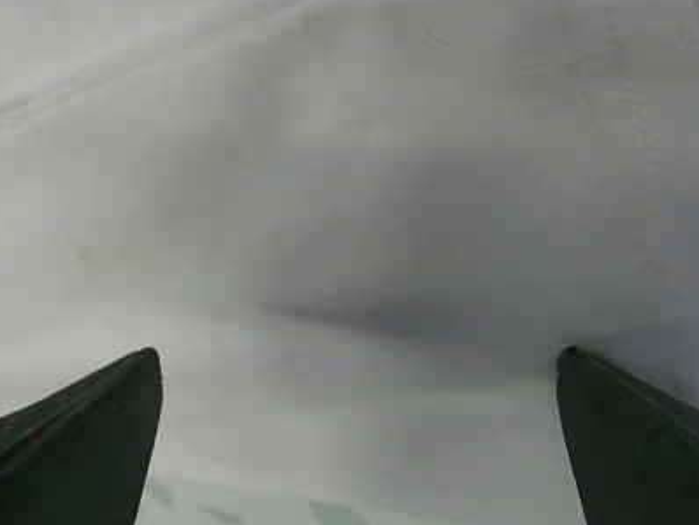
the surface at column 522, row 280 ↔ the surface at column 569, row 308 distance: 1.2 cm.
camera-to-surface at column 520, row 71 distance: 12.4 cm.
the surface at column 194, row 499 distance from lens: 21.8 cm.
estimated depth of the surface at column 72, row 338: 20.1 cm.
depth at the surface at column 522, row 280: 14.2 cm.
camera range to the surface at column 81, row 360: 20.5 cm.
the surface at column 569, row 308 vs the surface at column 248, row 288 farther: The surface at column 248, row 288.
